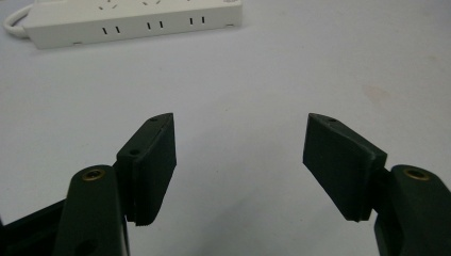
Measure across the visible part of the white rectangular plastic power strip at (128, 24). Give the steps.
Real span ≈ 21.1 cm
Edge pixels: (23, 24), (240, 24)
Span in pixels = 240 - 23 = 217 px
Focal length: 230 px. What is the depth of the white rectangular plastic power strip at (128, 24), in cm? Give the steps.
Distance from the camera = focal length · real span / span in pixels = 230 · 21.1 / 217 = 22.4 cm
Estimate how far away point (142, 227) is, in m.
0.134
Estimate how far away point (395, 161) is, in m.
0.159
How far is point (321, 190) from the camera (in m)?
0.147
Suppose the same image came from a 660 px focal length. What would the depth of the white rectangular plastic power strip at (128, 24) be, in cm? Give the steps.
Distance from the camera = focal length · real span / span in pixels = 660 · 21.1 / 217 = 64.2 cm
